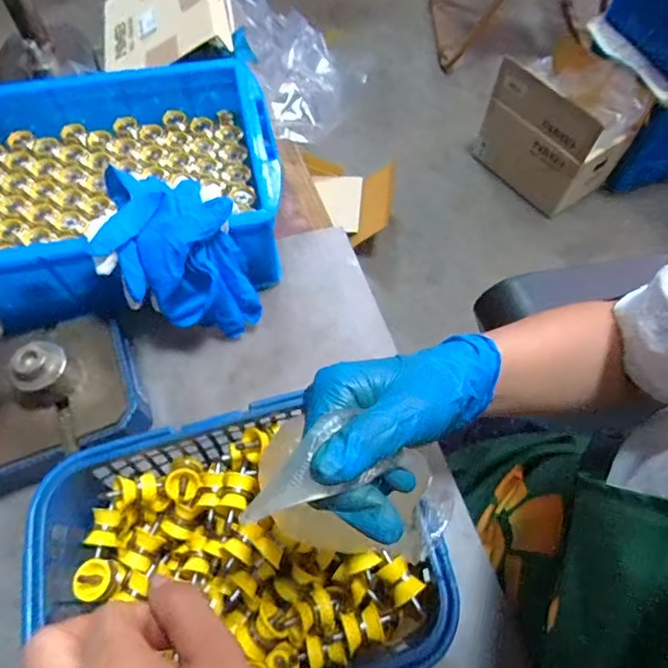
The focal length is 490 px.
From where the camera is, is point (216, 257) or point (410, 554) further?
point (216, 257)

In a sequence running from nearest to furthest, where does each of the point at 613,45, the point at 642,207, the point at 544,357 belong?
the point at 544,357, the point at 613,45, the point at 642,207

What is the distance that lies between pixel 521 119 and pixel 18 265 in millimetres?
1144

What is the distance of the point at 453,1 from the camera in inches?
66.69

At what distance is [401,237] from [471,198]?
0.224m

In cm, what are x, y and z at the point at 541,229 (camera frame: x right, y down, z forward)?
(55.5, -27.8, 129.9)

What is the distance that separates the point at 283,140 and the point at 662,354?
1.599ft

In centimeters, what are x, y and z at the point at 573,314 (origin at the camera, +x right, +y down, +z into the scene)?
(18.0, -1.4, 36.7)

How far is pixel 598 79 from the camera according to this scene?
118.4cm

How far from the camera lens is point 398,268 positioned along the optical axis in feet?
4.030

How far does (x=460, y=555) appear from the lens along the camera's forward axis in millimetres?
402

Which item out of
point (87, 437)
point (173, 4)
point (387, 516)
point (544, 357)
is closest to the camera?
point (387, 516)

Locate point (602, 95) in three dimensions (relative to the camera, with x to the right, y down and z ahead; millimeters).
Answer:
(596, -530, 1082)

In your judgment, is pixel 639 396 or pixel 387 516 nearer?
pixel 387 516

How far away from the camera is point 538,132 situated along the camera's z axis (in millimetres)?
1164

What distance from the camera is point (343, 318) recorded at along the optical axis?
0.499 metres

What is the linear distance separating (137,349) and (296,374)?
0.161m

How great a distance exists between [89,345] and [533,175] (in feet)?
3.879

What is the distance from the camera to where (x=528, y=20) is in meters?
1.713

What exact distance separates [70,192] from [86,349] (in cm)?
18.2

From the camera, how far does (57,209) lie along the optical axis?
0.485 m

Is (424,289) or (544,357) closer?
(544,357)

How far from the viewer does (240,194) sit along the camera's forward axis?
49.2cm
